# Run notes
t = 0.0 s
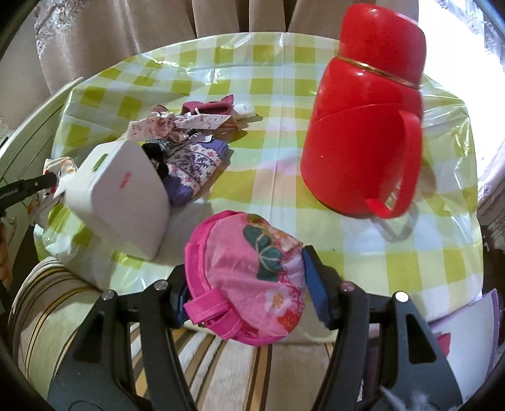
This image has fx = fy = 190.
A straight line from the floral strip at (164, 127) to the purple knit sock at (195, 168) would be 3.1 inches long.
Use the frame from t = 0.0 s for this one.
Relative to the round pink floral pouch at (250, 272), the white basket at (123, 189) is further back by 2.1 inches.
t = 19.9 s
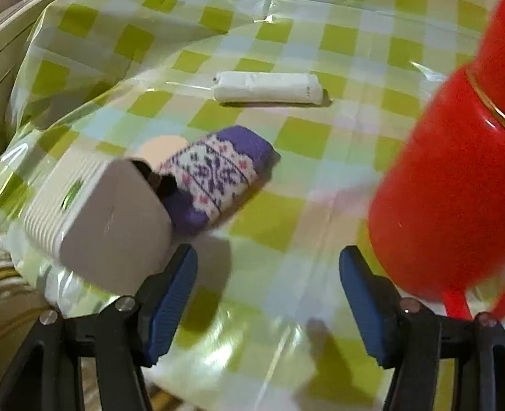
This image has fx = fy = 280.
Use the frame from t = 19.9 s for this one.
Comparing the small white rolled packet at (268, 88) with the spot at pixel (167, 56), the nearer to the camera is the small white rolled packet at (268, 88).
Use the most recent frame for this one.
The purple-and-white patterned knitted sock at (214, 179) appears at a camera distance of 10.1 inches.
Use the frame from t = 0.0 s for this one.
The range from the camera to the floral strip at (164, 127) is 9.5 inches.
